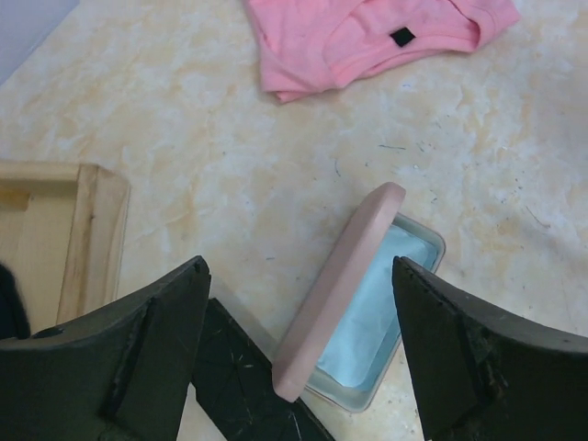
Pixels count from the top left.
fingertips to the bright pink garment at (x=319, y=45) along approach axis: 26.5 cm
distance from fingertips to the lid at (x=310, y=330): 9.1 cm
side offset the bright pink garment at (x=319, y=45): 1.6 cm right
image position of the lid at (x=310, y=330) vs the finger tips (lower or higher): lower
